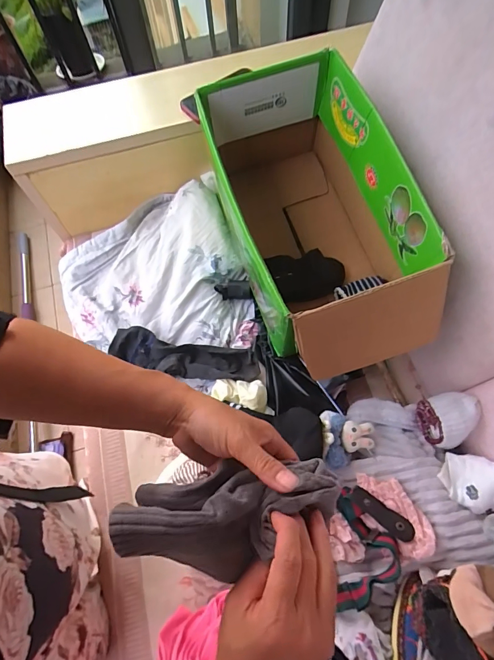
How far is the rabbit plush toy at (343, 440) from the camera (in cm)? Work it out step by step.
Opposite edges: (334, 412), (334, 470)
Real size ≈ 9.0 cm
Size in the image = 470 − 412 = 58 px
Focal length ≈ 380 px
Depth = focal length × real size ÷ size in the image = 380 × 9.0 ÷ 58 = 59.0 cm
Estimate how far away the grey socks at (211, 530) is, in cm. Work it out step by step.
Opposite edges: (117, 554), (340, 489)
Real size ≈ 17.7 cm
Size in the image = √((340 − 117)² + (554 − 489)²) = 232 px
Depth = focal length × real size ÷ size in the image = 380 × 17.7 ÷ 232 = 29.0 cm
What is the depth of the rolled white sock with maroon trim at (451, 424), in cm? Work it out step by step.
Opposite edges: (414, 416), (480, 416)
Real size ≈ 10.0 cm
Size in the image = 480 − 414 = 66 px
Depth = focal length × real size ÷ size in the image = 380 × 10.0 ÷ 66 = 57.6 cm
